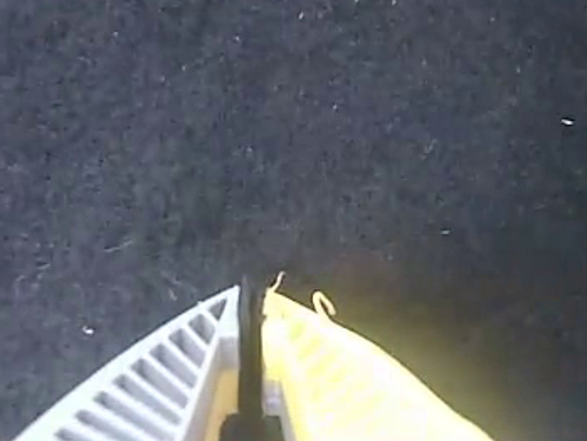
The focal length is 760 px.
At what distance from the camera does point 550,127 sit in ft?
0.455

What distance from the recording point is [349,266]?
138mm

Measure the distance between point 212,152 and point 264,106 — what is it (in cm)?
1.3

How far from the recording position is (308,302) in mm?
138

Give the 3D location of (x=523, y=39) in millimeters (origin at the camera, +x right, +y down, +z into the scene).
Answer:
(43, -34, 139)

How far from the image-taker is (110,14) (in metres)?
0.139

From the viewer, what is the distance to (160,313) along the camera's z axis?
5.43 inches

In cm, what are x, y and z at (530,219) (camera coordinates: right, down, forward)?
(4.4, 0.0, 13.9)

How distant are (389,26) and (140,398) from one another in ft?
0.260

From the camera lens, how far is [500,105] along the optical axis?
139 millimetres

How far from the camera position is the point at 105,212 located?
0.138m

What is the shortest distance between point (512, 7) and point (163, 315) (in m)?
0.085

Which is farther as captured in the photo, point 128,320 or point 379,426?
point 128,320

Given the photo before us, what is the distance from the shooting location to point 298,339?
117 mm

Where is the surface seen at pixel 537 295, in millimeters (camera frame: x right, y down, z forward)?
(44, 14, 138)

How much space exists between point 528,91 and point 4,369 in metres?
0.106

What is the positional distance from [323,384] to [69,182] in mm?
62

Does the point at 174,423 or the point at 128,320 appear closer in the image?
the point at 174,423

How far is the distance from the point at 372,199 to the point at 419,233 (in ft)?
0.035

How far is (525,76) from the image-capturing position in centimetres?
13.9

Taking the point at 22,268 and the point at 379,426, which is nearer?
the point at 379,426
